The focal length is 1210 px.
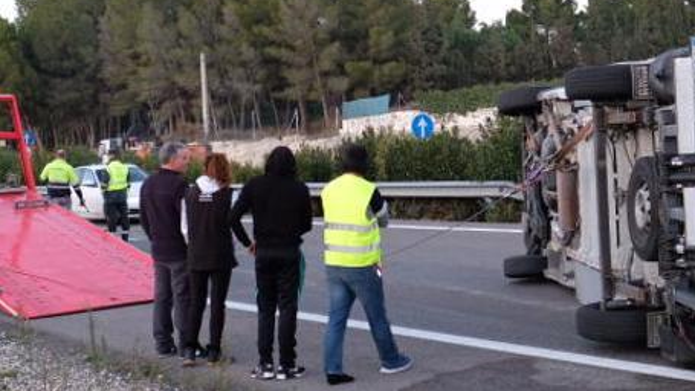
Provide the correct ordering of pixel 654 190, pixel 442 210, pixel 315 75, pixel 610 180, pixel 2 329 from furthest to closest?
1. pixel 315 75
2. pixel 442 210
3. pixel 2 329
4. pixel 610 180
5. pixel 654 190

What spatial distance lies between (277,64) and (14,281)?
62692 millimetres

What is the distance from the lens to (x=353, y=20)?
234 ft

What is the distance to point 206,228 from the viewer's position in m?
9.40

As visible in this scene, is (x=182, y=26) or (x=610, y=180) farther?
(x=182, y=26)

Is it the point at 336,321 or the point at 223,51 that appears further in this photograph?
the point at 223,51

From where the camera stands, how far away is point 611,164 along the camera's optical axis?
9.53 meters

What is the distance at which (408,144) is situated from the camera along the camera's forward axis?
1056 inches

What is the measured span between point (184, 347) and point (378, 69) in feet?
201

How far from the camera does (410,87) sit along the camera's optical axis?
241ft

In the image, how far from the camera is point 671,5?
78.8 m

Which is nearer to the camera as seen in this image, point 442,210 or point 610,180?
point 610,180

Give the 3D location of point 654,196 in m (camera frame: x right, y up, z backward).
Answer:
(1.99, -0.01, -7.88)

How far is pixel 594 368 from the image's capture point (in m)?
8.66

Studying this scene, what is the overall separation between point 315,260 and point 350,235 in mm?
8870

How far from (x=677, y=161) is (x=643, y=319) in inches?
63.3

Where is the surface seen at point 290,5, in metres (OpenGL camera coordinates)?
(-3.28, 11.02, -70.39)

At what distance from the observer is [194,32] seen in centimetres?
7741

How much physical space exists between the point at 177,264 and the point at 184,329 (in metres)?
0.53

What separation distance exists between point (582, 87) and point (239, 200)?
262 centimetres

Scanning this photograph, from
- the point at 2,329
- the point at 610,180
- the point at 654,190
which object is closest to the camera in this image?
the point at 654,190

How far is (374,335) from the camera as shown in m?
8.76

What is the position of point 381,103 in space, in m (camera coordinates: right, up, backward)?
(1.68, 4.62, -60.67)
